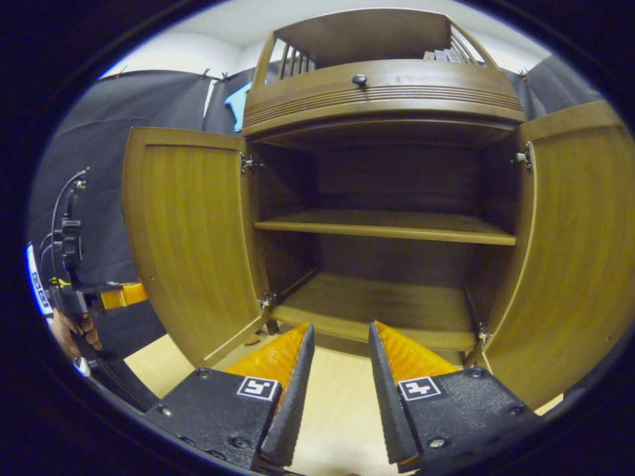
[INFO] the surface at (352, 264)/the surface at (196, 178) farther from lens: the surface at (352, 264)
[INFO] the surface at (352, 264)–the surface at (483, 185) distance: 53.0 cm
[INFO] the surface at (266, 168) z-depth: 50.0 cm
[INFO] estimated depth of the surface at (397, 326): 44.1 cm
